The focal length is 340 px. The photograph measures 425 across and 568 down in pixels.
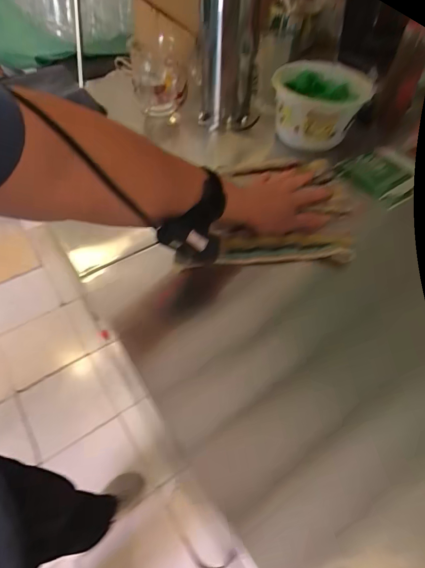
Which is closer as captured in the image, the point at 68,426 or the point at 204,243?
the point at 204,243

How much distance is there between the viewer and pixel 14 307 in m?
1.692

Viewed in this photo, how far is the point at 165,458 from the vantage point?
123.1 cm

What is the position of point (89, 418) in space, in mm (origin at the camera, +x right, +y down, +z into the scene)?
(-499, 545, 1357)

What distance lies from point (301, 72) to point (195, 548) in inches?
52.96

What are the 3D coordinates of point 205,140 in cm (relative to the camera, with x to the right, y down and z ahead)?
(-1.4, -30.4, 71.5)

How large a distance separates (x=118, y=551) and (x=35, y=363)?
0.820 metres

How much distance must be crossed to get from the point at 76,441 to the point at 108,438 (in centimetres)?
12.5

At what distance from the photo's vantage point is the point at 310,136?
58.8 centimetres

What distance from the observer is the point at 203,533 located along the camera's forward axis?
3.634 feet

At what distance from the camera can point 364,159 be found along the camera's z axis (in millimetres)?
578

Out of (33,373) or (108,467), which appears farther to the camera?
(33,373)

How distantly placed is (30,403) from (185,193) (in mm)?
1363

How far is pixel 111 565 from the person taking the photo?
105.9 cm

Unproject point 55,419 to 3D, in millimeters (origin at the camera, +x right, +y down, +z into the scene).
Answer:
(-634, 547, 1357)

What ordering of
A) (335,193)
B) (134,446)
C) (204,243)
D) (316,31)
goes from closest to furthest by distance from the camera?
(204,243), (335,193), (316,31), (134,446)

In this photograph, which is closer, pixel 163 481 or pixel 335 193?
pixel 335 193

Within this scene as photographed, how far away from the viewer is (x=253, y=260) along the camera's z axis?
458 millimetres

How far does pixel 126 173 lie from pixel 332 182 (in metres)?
0.339

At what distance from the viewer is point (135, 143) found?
320 mm

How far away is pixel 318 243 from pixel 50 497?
0.649 m

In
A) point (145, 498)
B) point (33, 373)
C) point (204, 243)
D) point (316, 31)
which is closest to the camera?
point (204, 243)

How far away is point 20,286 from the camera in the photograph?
173.2 cm
